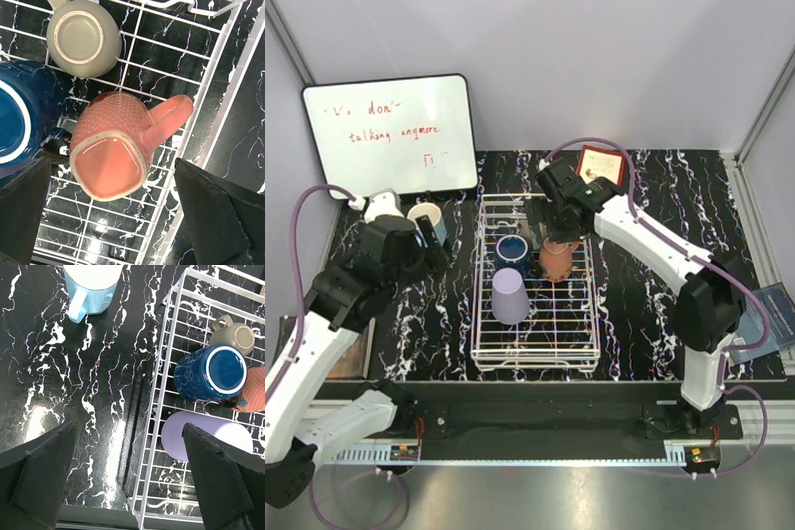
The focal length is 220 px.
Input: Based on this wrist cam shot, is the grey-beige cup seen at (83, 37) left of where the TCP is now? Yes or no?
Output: yes
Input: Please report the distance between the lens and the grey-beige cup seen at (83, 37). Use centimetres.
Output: 17.0 cm
